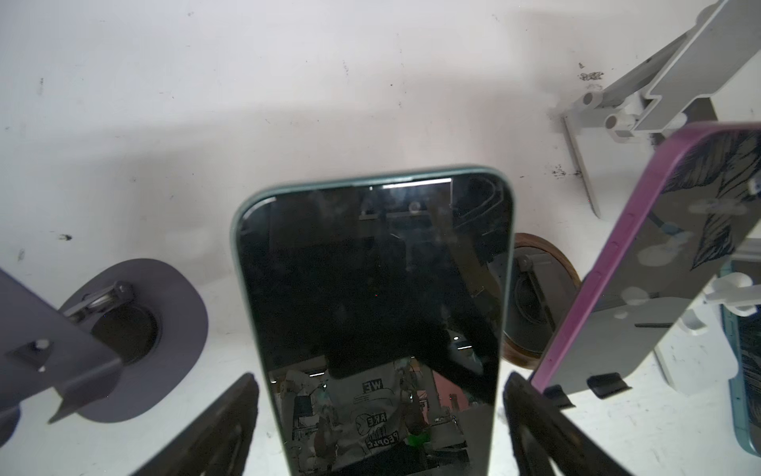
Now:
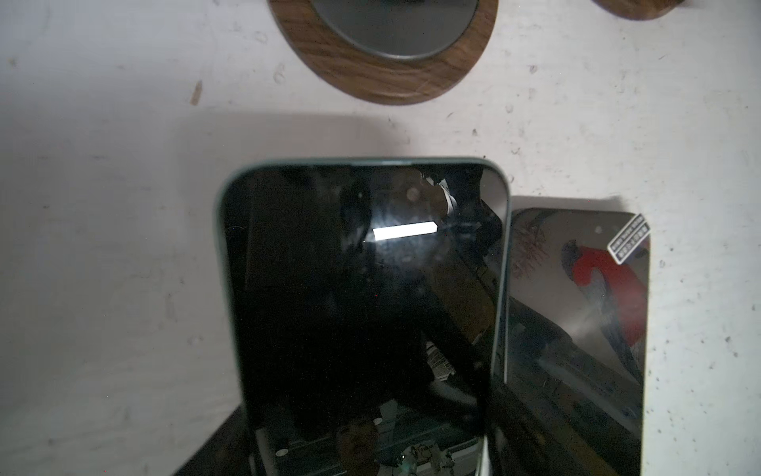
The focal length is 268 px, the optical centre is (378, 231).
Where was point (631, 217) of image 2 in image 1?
out of view
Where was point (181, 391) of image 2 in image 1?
out of view
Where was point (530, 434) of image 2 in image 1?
on the gripper
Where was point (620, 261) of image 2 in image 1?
out of view
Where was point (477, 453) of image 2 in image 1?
moved
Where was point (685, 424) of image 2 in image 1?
out of view
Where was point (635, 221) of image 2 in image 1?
out of view
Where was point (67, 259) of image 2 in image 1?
out of view
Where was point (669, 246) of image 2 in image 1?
out of view
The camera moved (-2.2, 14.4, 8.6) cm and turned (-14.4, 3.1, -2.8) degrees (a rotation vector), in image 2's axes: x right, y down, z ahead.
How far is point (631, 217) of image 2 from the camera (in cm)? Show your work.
Same point in image 1: out of view, so can't triangulate
Depth: about 11.7 cm
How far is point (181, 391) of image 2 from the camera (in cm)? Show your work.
Same point in image 1: out of view, so can't triangulate
Depth: about 9.0 cm
